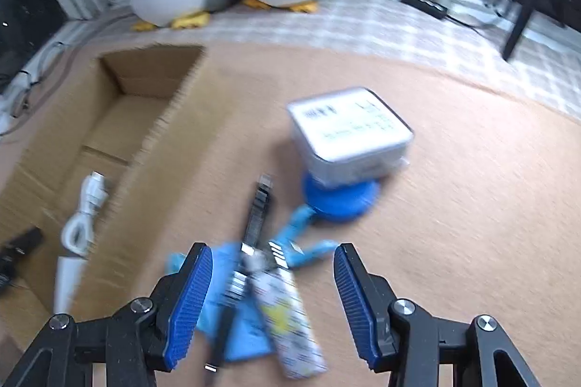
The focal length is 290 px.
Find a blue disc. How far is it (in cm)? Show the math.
Pixel: (342, 203)
Endpoints: (304, 196), (374, 203)
Size in the image = √((374 - 304)² + (203 - 196)²) = 70 px
Real size ≈ 4.5 cm
Distance = focal length × real size / size in the image = 290 × 4.5 / 70 = 18.6 cm
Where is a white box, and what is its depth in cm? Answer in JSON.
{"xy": [350, 137], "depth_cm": 17.2}
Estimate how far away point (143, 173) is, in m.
0.16
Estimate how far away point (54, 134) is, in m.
0.24
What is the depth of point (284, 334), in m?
0.14
